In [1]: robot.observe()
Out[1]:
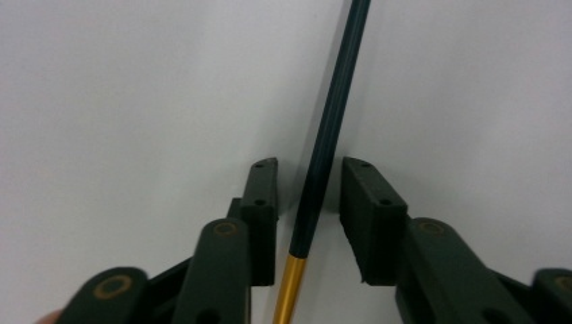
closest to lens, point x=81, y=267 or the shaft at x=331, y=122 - the shaft at x=331, y=122
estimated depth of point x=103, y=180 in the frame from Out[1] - 11.3 cm
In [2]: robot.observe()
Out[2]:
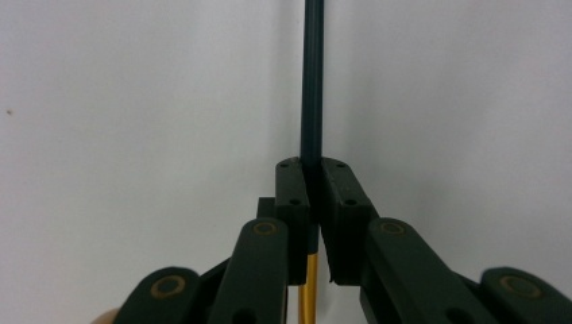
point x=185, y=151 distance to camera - 12.4 cm
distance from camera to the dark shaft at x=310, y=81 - 10.7 cm
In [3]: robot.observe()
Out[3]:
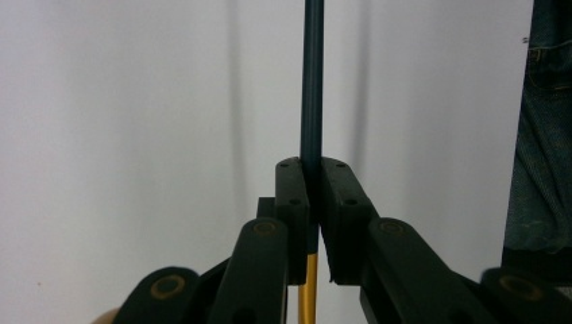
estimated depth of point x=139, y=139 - 20.2 cm
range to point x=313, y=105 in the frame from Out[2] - 10.5 cm
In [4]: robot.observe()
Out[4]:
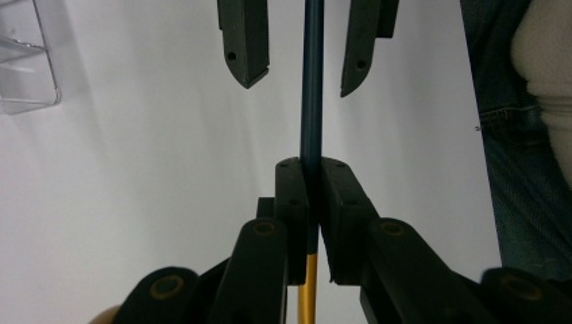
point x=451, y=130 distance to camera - 19.5 cm
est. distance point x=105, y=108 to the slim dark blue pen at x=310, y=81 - 21.3 cm
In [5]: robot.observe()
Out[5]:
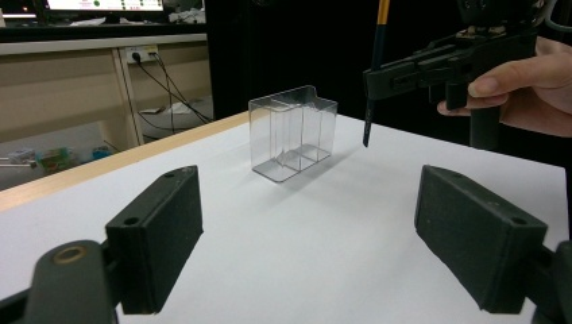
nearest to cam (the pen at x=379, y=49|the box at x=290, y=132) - the pen
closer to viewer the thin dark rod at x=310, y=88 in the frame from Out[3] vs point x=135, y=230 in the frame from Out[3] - the thin dark rod at x=310, y=88 in the frame from Out[3]
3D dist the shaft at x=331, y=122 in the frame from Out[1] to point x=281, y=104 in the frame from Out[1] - 2.3 cm
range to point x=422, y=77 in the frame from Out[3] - 17.6 cm
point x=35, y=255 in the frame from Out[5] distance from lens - 27.2 cm
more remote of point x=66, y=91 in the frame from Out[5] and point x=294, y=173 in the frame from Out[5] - point x=66, y=91 in the frame from Out[5]
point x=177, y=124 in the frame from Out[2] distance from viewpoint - 12.0 cm
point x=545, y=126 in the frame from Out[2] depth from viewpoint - 11.8 cm
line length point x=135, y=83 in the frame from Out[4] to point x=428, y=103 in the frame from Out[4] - 21.6 cm
